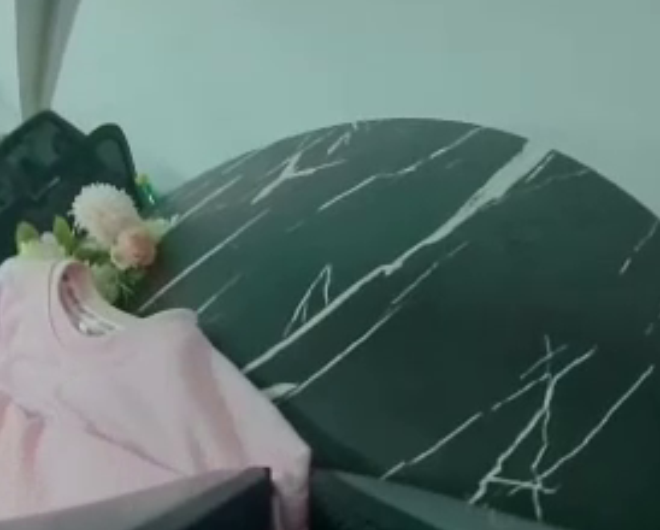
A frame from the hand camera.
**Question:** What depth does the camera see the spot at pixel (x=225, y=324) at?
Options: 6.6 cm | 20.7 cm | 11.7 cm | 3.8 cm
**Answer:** 20.7 cm

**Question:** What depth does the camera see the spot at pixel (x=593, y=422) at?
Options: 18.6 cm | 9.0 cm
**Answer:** 9.0 cm

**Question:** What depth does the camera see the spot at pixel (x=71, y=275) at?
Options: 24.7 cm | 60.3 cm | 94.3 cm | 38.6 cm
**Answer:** 24.7 cm

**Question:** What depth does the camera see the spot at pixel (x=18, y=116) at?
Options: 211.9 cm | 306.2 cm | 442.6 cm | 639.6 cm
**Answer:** 211.9 cm

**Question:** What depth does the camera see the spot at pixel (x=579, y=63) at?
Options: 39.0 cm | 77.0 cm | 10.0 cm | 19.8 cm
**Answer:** 39.0 cm

